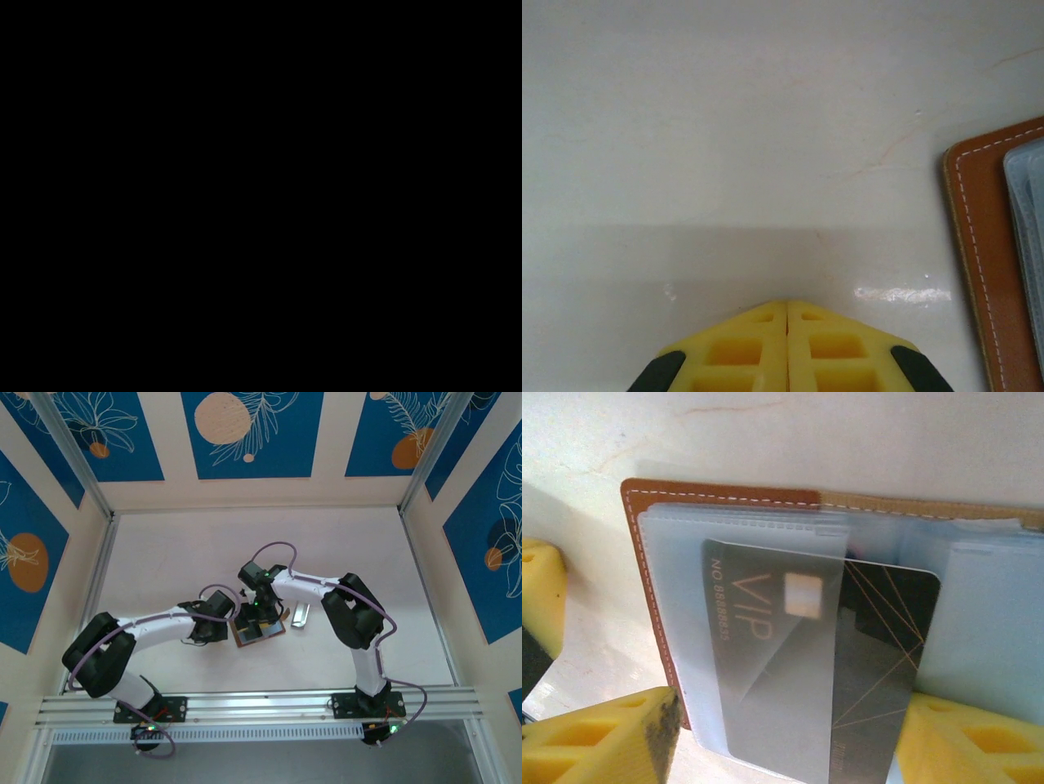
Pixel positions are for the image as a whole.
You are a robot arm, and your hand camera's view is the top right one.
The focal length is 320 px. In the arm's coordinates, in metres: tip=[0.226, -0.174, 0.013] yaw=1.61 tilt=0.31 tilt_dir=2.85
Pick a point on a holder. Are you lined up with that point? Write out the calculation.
Holder: at (969, 245)
Going straight down, the gripper lands at: (788, 315)
Gap right in the picture ~ 0.049 m
Gap up in the picture ~ 0.021 m
Picture right, in the arm's axes = (cos(yaw), sin(yaw)) = (cos(1.61), sin(1.61)) = (-0.039, 0.999)
Picture up, in the arm's axes = (-sin(yaw), cos(yaw)) = (-0.999, -0.039)
Move = gap right * picture right + gap up * picture up = 0.049 * (-0.039, 0.999) + 0.021 * (-0.999, -0.039) = (-0.023, 0.048) m
New position = tip + move = (0.226, -0.174) + (-0.023, 0.048) = (0.203, -0.126) m
Length of the move = sqrt((-0.023)**2 + 0.048**2) = 0.053 m
Lined up (within 0.02 m)? 0.053 >= 0.02, so no
